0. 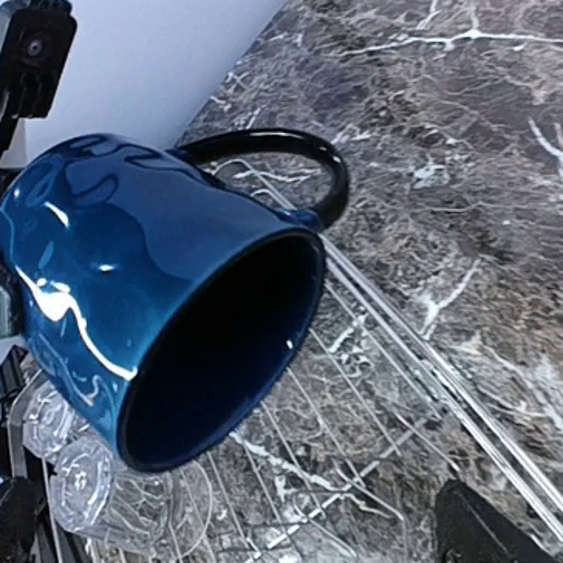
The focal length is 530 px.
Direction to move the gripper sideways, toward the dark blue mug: left.
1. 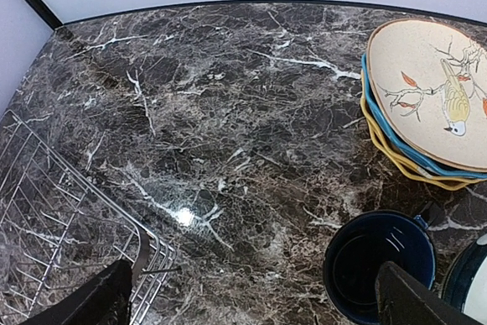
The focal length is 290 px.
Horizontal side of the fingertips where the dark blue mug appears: right
